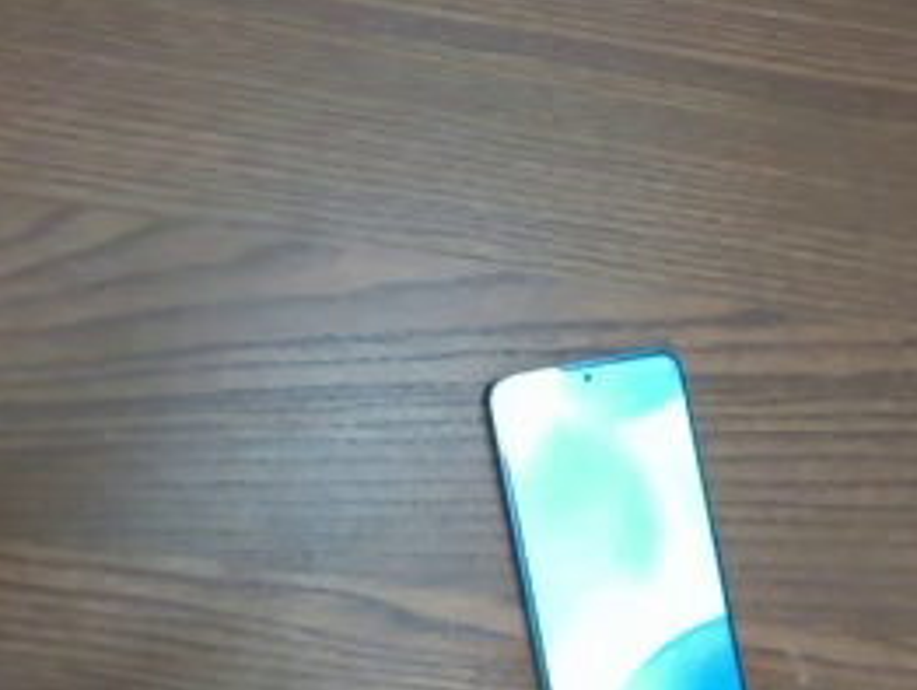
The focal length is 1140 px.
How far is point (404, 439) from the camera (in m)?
0.413
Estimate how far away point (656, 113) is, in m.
0.435
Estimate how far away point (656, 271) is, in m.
0.431
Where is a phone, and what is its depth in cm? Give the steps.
Position in the image: (635, 649)
Edge pixels: (526, 595), (718, 557)
Span in the image = √((718 - 526)² + (595 - 557)²) = 196 px
Actual span ≈ 7.4 cm
Distance from the camera = focal length × actual span / span in the image = 1140 × 7.4 / 196 = 43.0 cm
